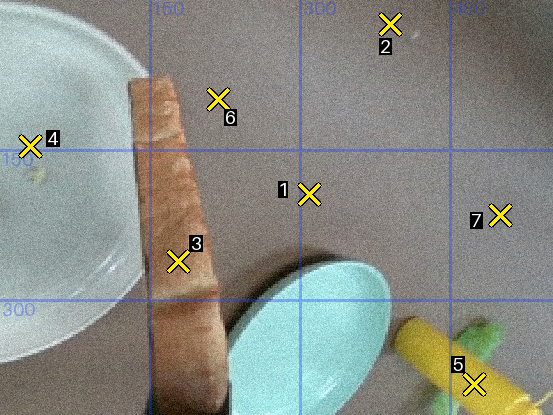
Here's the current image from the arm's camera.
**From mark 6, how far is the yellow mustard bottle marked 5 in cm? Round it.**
Around 40 cm.

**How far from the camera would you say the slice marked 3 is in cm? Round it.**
Around 14 cm.

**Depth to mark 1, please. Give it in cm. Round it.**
Around 46 cm.

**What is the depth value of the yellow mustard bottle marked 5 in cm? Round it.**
Around 59 cm.

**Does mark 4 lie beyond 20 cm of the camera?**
Yep.

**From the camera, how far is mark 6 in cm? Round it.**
Around 36 cm.

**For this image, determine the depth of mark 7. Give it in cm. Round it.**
Around 67 cm.

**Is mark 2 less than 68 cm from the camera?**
Yep.

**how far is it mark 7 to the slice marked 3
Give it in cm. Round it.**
Around 60 cm.

